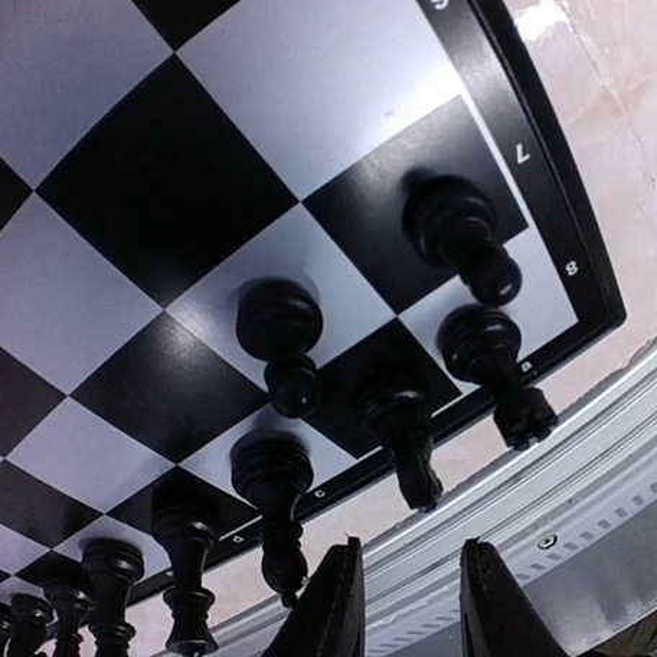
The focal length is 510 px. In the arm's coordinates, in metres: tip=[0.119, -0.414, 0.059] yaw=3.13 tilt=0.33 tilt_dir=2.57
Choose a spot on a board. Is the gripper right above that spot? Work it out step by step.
Board: pixel (167, 139)
Spot straight below the gripper: (368, 440)
Gap right in the picture ≈ -0.026 m
Gap up in the picture ≈ 0.078 m
Picture right, in the arm's axes = (cos(yaw), sin(yaw)) = (cos(3.13), sin(3.13)) = (-1.000, 0.012)
Picture up, in the arm's axes = (-sin(yaw), cos(yaw)) = (-0.012, -1.000)
Move = gap right × picture right + gap up × picture up = -0.026 × (-1.000, 0.012) + 0.078 × (-0.012, -1.000) = (0.025, -0.078) m
New position = tip + move = (0.119, -0.414) + (0.025, -0.078) = (0.144, -0.492) m
Length of the move = √(0.025² + (-0.078)²) = 0.082 m
Lined up (within 0.02 m)? 0.082 ≥ 0.02, so no
